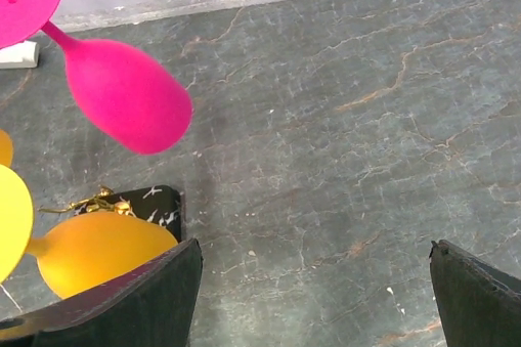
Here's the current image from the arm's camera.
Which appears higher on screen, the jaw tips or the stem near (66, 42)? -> the stem near (66, 42)
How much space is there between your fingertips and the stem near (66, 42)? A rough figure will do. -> 258 mm
